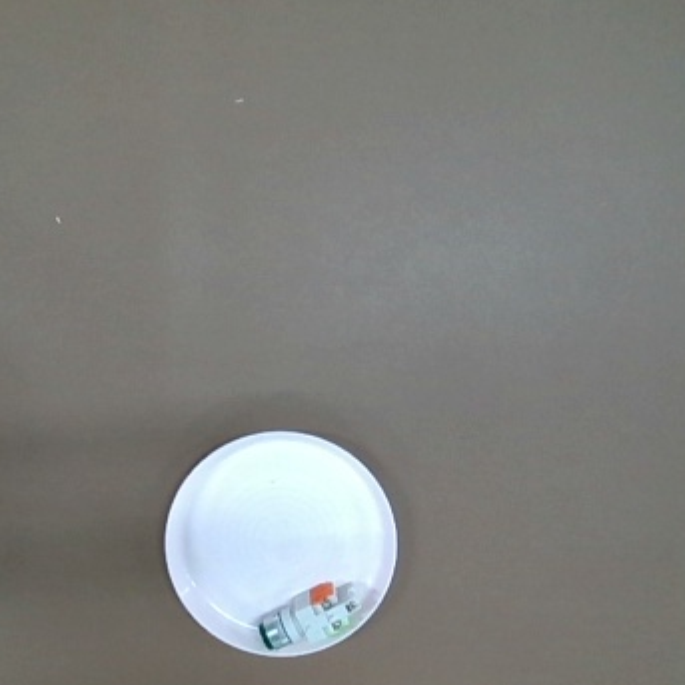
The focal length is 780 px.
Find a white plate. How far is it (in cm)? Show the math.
Pixel: (280, 512)
Edge pixels: (166, 544), (396, 544)
Size in the image = 396 - 166 = 230 px
Actual size: about 18.5 cm
Depth = focal length * actual size / size in the image = 780 * 18.5 / 230 = 62.7 cm
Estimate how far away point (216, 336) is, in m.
0.614
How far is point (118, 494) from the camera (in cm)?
63.2
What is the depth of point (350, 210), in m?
0.600
